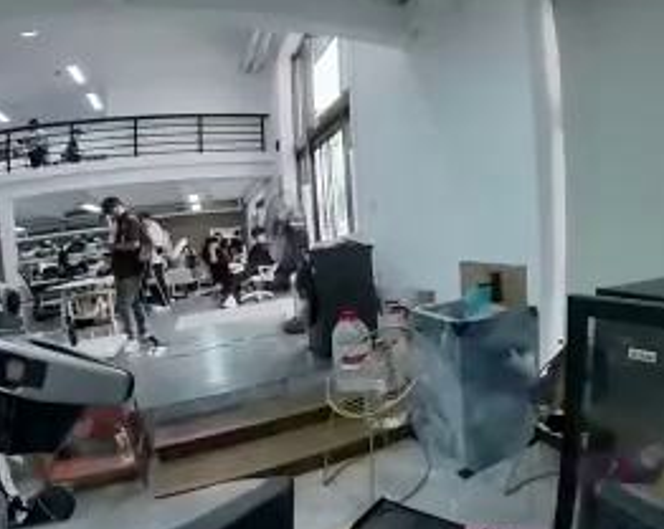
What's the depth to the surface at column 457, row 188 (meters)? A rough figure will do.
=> 2.3
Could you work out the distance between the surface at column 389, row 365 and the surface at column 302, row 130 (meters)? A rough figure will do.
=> 5.7
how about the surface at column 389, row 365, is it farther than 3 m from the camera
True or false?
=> false
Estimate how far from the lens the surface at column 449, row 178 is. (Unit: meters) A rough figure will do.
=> 2.4
